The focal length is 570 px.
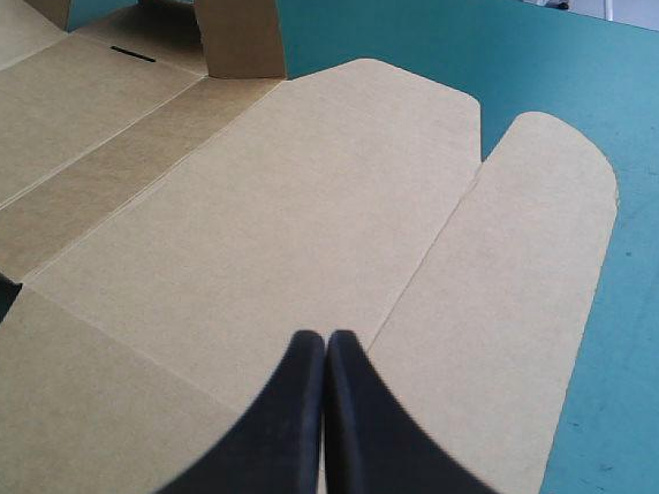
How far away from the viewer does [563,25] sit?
0.638m

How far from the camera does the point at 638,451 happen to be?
0.941ft

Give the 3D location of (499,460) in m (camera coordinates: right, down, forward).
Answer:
(0.081, 0.101, 0.281)

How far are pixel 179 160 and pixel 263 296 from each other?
0.153m

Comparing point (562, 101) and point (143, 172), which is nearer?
point (143, 172)

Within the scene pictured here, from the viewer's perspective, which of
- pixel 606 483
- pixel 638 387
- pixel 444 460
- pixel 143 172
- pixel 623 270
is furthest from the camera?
pixel 143 172

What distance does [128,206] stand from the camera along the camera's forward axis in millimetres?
392

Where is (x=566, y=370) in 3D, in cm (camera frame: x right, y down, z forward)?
(12.8, 6.7, 31.7)

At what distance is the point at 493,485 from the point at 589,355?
0.327 feet

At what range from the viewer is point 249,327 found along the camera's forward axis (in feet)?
1.067

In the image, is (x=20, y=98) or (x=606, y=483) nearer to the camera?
(x=606, y=483)

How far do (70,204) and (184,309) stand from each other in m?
0.131

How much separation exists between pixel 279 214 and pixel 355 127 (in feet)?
0.417

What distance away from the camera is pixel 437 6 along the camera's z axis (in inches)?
26.49

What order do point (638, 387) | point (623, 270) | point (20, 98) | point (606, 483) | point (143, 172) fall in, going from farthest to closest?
point (20, 98)
point (143, 172)
point (623, 270)
point (638, 387)
point (606, 483)

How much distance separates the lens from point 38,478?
26.3 centimetres

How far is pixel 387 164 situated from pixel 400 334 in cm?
16.1

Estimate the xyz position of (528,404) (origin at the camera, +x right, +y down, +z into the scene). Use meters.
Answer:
(0.102, 0.081, 0.302)

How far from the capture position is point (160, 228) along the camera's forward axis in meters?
0.378

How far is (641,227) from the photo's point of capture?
0.401 m

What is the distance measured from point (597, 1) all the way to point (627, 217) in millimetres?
1865

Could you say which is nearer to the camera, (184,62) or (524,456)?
(524,456)

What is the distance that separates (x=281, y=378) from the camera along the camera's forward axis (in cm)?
9.7
